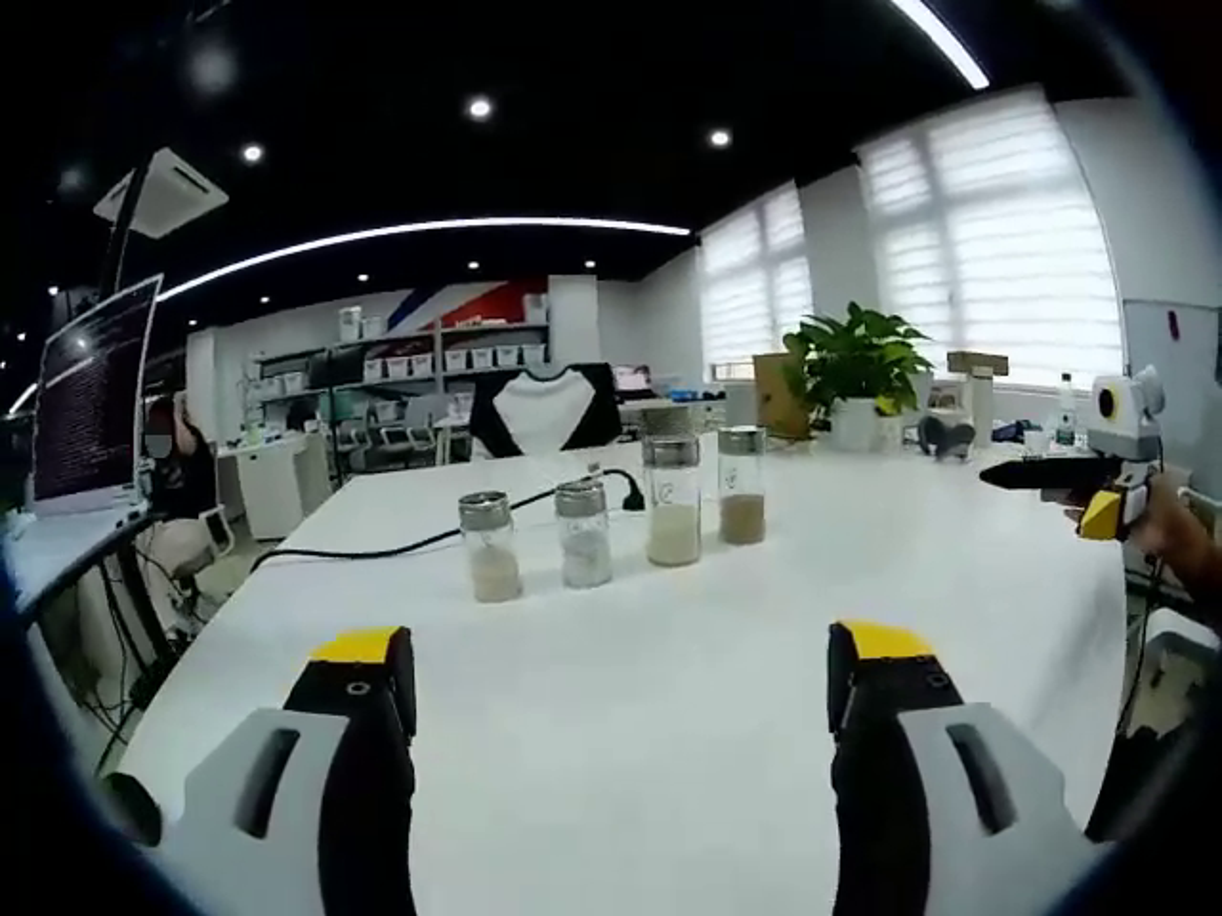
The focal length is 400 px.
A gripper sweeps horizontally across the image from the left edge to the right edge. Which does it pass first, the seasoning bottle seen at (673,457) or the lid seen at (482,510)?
the lid
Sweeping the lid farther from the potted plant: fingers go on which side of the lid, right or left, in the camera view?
right
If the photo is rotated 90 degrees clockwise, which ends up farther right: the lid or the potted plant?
the potted plant
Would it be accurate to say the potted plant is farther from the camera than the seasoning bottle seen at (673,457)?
yes
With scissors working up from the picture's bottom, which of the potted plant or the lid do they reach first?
the lid
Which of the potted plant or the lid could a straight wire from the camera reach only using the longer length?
the potted plant
